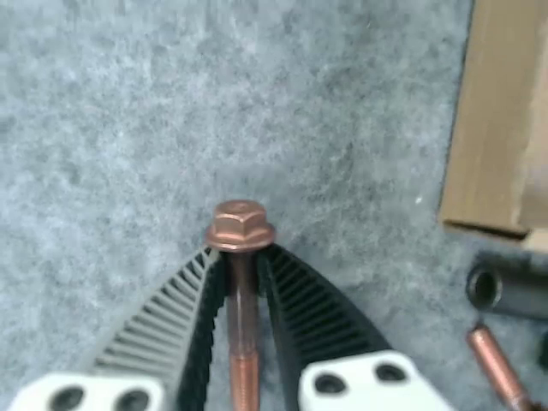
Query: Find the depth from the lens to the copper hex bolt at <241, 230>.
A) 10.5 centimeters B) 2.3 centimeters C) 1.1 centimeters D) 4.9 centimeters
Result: A)
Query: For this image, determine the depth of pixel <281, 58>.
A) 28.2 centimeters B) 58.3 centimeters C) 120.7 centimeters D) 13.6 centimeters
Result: D)
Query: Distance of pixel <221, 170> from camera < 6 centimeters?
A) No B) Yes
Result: A)
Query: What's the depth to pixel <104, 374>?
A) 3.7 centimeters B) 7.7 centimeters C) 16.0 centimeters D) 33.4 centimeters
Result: B)
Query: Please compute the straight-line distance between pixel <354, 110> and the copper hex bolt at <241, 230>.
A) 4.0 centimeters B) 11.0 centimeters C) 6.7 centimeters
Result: C)
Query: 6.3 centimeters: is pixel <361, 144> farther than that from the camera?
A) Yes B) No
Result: A)
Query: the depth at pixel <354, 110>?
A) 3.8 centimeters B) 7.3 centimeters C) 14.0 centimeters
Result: C)
